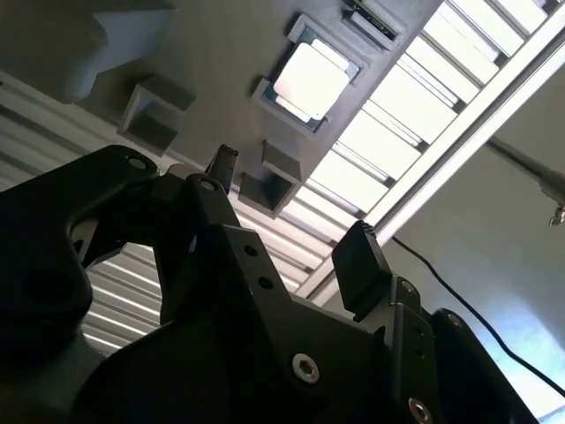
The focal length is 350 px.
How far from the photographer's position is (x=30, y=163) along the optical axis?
0.287 m

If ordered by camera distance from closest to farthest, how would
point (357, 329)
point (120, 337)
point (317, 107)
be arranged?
point (357, 329)
point (317, 107)
point (120, 337)

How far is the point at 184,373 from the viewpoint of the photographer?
0.062 meters

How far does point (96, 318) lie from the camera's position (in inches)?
15.22

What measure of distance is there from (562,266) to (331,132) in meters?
1.552

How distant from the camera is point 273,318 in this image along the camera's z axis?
69mm

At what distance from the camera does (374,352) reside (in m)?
0.085

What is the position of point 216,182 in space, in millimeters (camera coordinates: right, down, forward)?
(-21, -9, 113)

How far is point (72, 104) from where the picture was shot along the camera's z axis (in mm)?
264

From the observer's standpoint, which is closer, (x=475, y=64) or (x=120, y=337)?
(x=475, y=64)

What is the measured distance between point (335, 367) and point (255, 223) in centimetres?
25.4

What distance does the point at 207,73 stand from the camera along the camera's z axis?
24.8 centimetres

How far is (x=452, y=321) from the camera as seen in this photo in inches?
4.23

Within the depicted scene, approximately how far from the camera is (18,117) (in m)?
0.267

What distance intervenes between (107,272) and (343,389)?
1.114 feet

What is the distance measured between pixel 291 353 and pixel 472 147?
283mm

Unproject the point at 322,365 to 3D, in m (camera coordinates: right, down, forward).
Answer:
(0.008, 0.029, 0.065)

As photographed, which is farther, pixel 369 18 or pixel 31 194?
pixel 369 18

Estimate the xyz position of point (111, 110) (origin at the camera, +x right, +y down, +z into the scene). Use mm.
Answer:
(-129, -76, 262)

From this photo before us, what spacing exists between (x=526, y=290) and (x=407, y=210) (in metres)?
1.463

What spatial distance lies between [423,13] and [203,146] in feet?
0.594

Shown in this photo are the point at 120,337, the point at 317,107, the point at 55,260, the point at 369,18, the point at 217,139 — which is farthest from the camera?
the point at 120,337

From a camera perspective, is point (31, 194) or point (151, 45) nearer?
point (31, 194)
